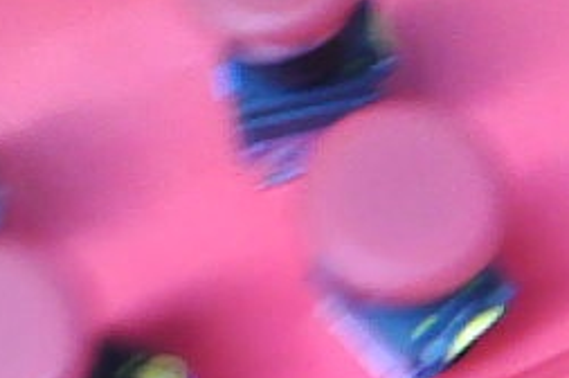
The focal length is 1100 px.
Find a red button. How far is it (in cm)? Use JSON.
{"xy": [403, 194], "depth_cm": 19.8}
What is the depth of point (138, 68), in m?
0.303
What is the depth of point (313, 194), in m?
0.201
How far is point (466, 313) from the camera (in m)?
0.228
